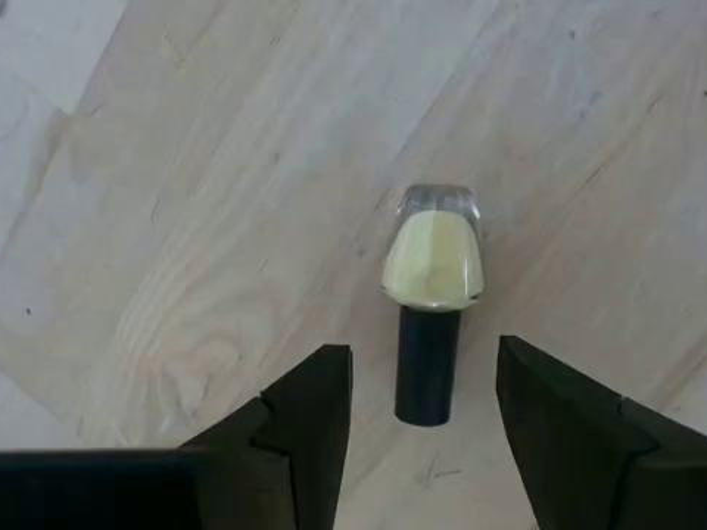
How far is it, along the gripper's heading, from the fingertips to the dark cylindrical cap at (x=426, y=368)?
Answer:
12 mm.
